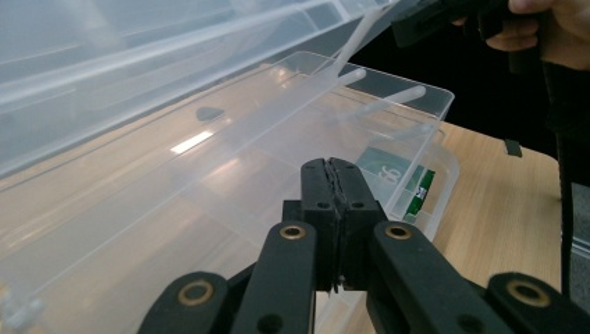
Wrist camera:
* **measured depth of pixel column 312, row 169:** 4 in
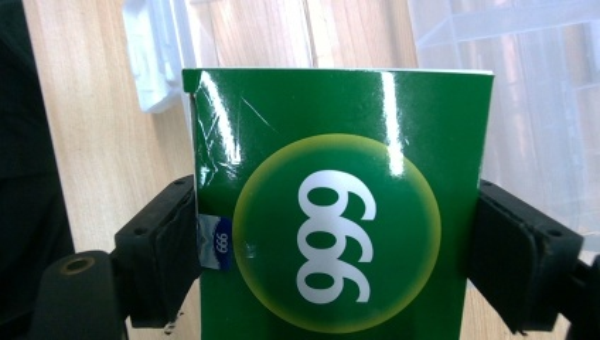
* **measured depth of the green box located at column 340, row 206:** 3 in
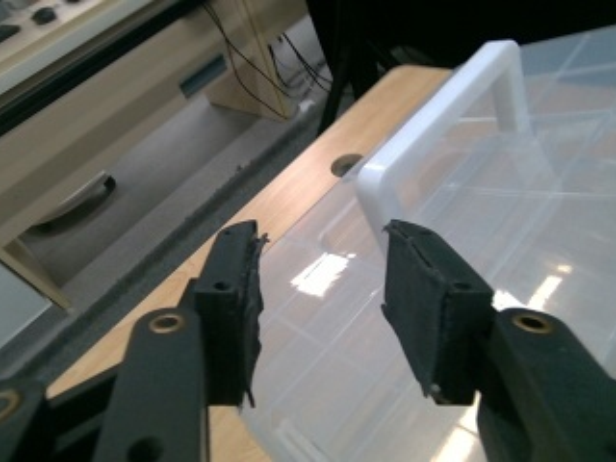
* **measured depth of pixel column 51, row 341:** 52 in
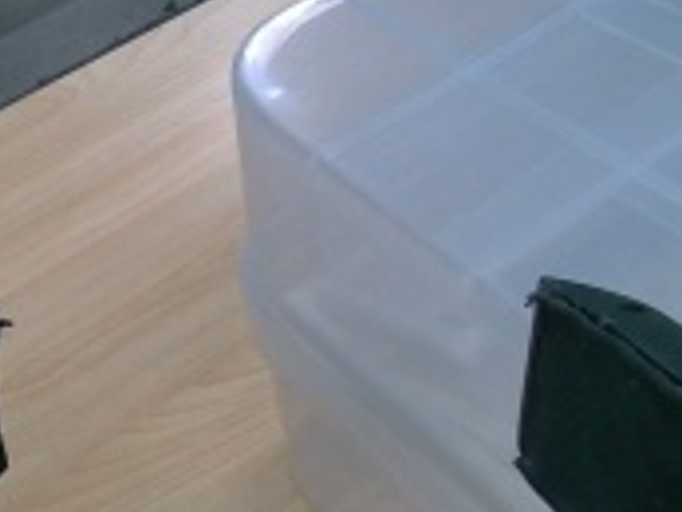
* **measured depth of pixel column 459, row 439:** 8 in
